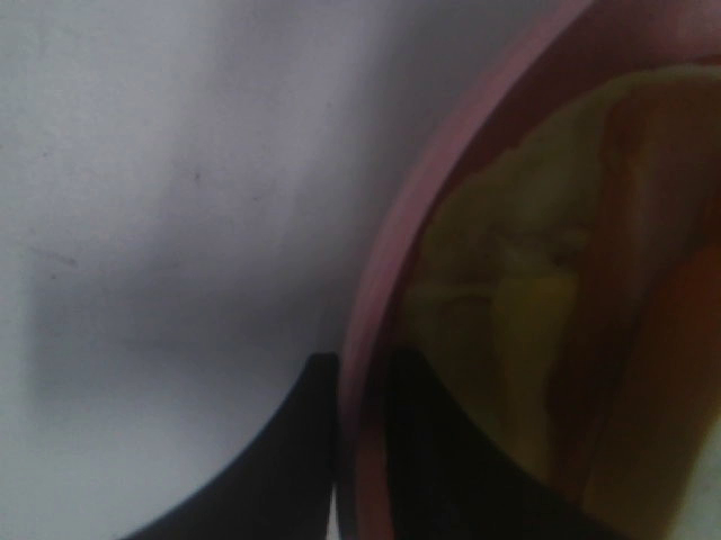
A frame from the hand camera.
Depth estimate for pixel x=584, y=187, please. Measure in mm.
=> 113
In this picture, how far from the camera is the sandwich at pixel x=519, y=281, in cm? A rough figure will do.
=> 12
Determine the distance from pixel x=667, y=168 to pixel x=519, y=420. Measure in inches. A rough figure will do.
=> 2
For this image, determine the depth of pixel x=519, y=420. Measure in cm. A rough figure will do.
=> 12
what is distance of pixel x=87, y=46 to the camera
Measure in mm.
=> 101
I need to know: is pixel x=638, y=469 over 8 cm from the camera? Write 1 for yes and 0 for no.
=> 1
